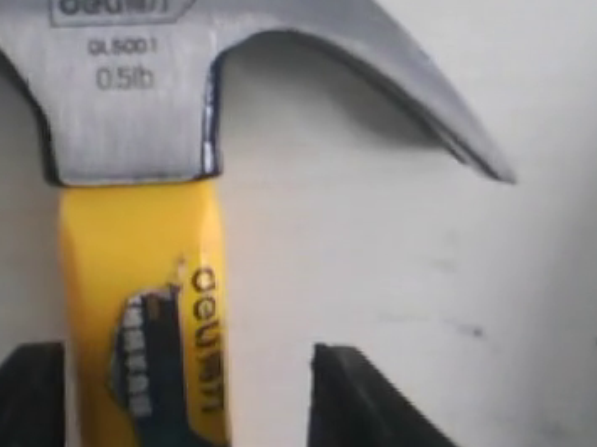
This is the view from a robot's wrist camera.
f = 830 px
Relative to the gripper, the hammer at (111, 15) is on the left.
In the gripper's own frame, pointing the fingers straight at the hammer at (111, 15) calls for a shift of 1.1 cm to the left and 5.5 cm up.
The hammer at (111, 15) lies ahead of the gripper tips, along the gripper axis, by 0.6 cm.
